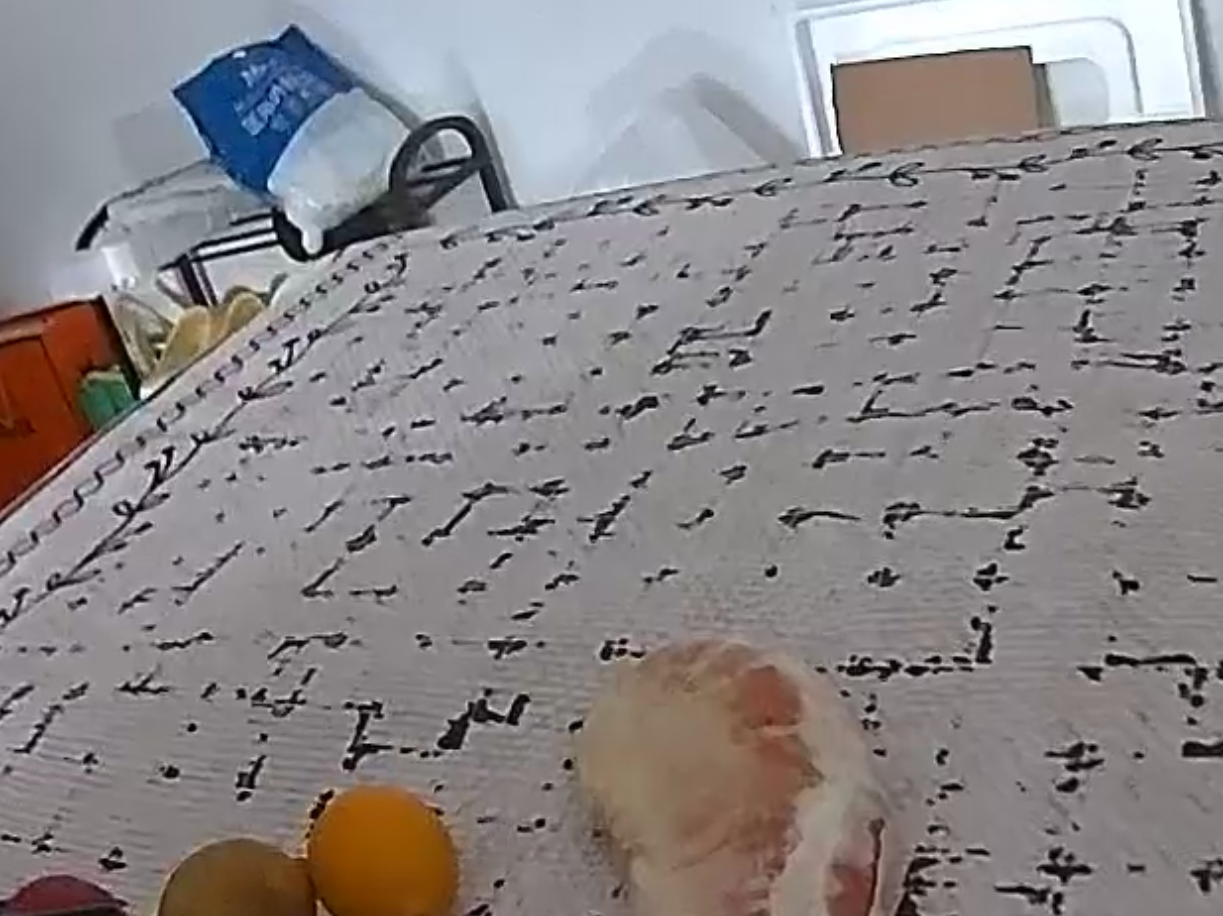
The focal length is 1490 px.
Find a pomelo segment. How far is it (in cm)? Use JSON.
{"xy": [746, 893], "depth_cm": 19.8}
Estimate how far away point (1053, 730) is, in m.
0.23
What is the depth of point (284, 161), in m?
1.77
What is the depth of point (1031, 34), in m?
1.59
